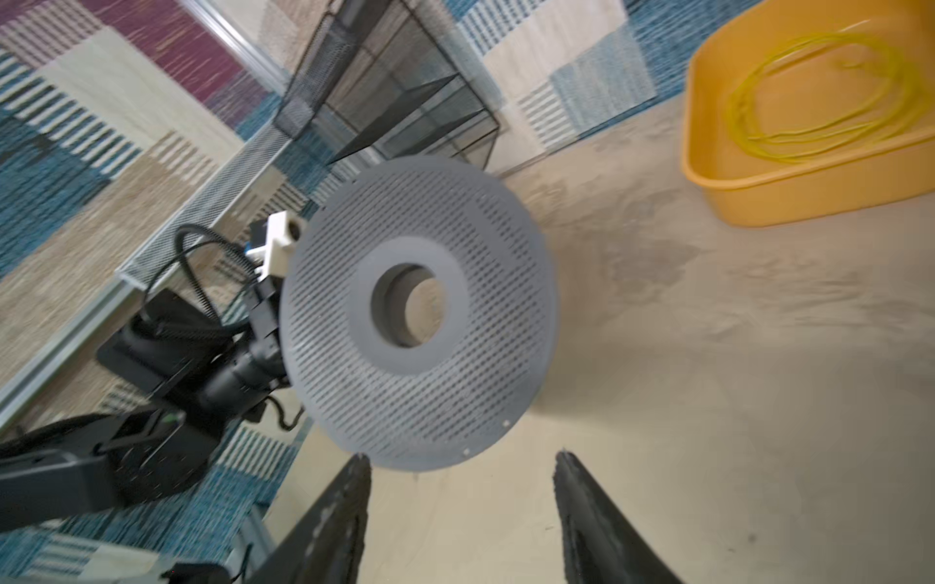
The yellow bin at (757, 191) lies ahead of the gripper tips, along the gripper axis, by 18.5 centimeters.
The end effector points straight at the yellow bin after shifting 22.3 centimeters to the right and 3.8 centimeters up.
